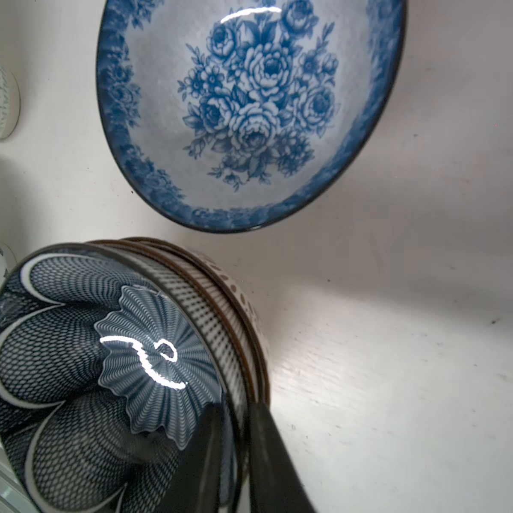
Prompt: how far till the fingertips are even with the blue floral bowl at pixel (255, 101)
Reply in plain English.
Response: Projected onto the approach axis, the distance from the fingertips to the blue floral bowl at pixel (255, 101) comes to 9.7 cm.

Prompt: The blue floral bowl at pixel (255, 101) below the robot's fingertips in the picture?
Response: No.

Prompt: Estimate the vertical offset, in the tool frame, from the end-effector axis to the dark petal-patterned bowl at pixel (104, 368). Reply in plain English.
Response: For the arm to point straight at the dark petal-patterned bowl at pixel (104, 368), its up/down shift in gripper coordinates is 2.8 cm down.

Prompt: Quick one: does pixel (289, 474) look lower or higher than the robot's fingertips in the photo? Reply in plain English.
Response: In the photo, pixel (289, 474) appears lower than the robot's fingertips.

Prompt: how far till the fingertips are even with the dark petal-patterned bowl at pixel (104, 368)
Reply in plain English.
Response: Projected onto the approach axis, the distance from the fingertips to the dark petal-patterned bowl at pixel (104, 368) comes to 4.6 cm.

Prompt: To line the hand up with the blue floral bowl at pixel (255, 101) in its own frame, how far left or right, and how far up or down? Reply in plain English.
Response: To line the gripper up with the blue floral bowl at pixel (255, 101) in its own frame, it should move 1.2 cm right and 8.7 cm up.

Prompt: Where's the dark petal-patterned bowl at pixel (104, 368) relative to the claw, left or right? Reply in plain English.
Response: To center on the dark petal-patterned bowl at pixel (104, 368), the arm must translate left.

